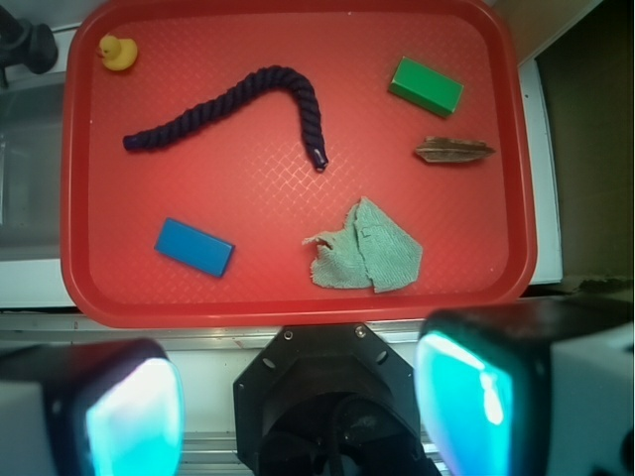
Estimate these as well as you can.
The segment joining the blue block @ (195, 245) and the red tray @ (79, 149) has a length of 138mm.
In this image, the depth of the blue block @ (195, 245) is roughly 271mm.
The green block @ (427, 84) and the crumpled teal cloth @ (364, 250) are 158mm apart.
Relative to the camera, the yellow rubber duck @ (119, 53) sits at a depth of 275mm.
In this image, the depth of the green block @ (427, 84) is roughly 284mm.
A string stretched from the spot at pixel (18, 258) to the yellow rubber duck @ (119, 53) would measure 208mm.
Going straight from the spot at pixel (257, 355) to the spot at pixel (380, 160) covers 202mm.
